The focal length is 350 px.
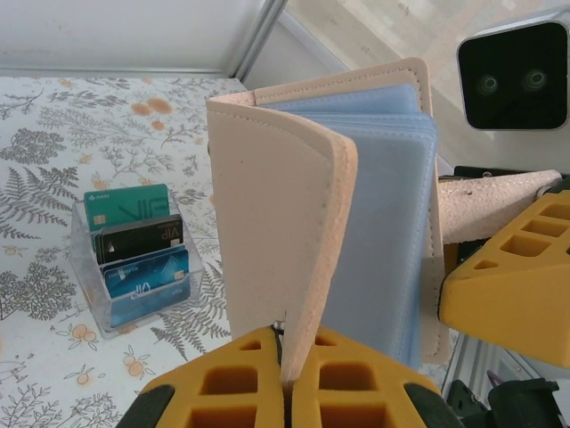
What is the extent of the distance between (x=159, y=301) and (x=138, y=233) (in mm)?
73

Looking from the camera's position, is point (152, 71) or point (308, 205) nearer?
point (308, 205)

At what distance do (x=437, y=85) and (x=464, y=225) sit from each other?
2.067 feet

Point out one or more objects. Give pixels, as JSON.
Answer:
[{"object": "clear rack", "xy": [134, 259]}]

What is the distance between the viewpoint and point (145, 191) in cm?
37.0

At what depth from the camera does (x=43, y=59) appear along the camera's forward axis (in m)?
0.54

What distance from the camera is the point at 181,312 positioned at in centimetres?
38.1

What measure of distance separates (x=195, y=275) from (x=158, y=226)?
65mm

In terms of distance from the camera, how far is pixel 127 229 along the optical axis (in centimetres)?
33.9

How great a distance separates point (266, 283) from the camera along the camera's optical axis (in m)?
0.10

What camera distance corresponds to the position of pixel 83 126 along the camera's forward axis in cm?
47.5

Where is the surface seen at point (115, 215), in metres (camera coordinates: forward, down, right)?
(0.346, 0.001, -0.165)

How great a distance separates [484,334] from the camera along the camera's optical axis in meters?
0.10

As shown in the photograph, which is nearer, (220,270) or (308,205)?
(308,205)

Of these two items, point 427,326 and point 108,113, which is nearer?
point 427,326

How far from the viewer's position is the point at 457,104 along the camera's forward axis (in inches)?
25.73

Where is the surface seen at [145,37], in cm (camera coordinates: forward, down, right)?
(63.2, -32.0, -24.7)

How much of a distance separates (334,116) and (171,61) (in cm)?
71.4
